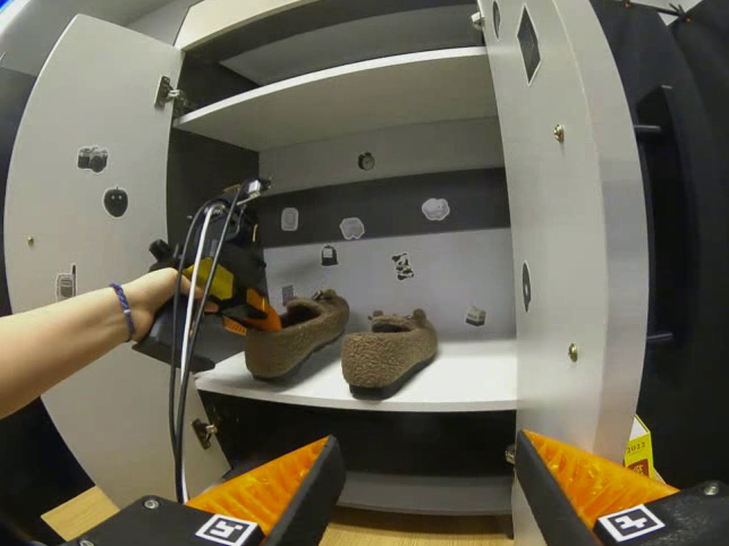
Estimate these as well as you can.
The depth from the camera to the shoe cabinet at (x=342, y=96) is 19.4 in.
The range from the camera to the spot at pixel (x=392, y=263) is 27.1 in.
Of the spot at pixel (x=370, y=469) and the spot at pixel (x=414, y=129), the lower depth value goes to the spot at pixel (x=370, y=469).
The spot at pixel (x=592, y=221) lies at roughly 4.1 in from the camera.
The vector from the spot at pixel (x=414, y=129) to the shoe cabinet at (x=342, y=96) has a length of 7.8 in.
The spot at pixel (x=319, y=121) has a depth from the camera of 23.5 in.
